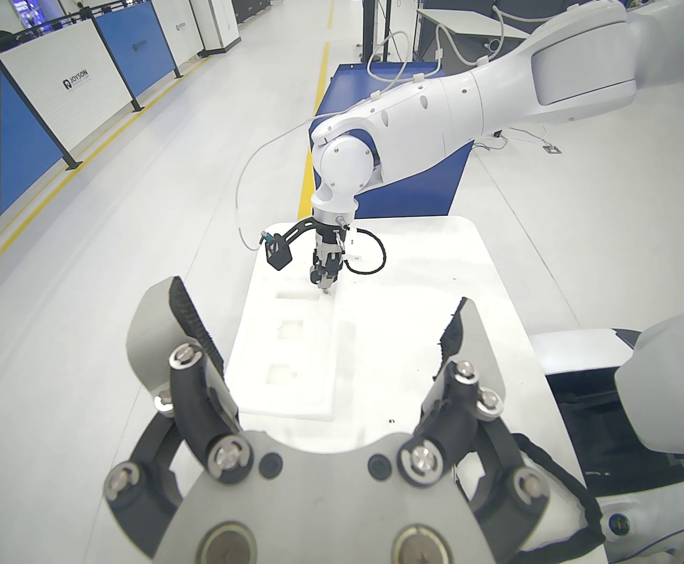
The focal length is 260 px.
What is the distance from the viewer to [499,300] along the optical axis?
55.4 cm

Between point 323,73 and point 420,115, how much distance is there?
4164 mm

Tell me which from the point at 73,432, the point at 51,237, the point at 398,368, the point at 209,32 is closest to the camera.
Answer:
the point at 398,368

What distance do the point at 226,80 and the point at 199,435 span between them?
5055mm

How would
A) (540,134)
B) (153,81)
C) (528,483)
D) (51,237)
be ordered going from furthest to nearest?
(153,81) → (540,134) → (51,237) → (528,483)

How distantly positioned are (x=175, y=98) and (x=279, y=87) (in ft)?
5.20

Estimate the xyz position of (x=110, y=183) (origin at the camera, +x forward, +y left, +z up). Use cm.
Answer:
(223.5, 199.2, 95.9)

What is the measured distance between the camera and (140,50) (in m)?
3.28

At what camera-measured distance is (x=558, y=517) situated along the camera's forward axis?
0.32 meters

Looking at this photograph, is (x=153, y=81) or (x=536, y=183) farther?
(x=153, y=81)

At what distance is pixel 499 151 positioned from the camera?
2083 mm

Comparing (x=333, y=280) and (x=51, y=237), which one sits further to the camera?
(x=51, y=237)

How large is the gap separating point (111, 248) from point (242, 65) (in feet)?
13.87

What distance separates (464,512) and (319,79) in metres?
4.29

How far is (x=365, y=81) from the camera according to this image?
87.8cm

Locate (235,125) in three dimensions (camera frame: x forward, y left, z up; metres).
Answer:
(2.691, 0.981, 1.748)

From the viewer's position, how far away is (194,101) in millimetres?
3298

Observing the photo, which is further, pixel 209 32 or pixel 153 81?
pixel 209 32

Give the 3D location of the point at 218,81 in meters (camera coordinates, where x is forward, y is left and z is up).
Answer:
(3.681, 1.628, 3.101)

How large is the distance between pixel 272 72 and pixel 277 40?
6.619ft

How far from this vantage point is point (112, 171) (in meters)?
2.37

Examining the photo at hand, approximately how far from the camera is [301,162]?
7.013 ft

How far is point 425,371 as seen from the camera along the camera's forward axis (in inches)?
18.68
